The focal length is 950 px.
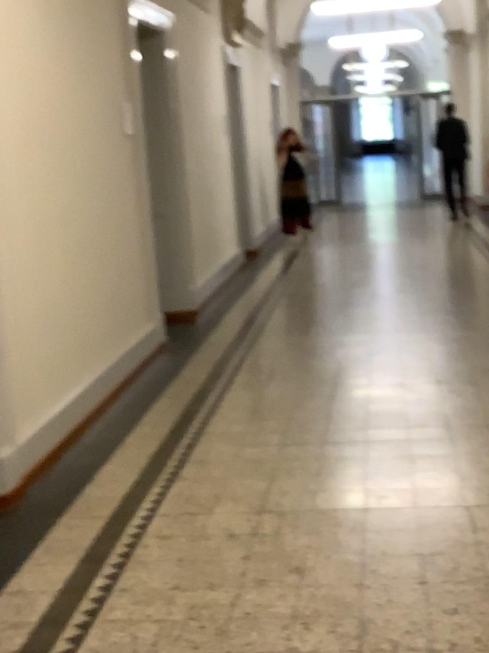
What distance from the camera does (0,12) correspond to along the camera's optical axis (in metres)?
4.29

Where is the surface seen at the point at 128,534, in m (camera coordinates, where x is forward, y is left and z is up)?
(3.67, 0.43, -0.77)

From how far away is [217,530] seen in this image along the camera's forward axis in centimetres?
363

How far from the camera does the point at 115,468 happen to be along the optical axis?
4378 mm

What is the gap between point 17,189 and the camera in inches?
176

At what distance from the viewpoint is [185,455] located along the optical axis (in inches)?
176

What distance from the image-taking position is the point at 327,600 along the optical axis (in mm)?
3030

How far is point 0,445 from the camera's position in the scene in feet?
13.7

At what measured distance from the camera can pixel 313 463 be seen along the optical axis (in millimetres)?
4239

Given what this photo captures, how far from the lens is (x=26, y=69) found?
14.9ft
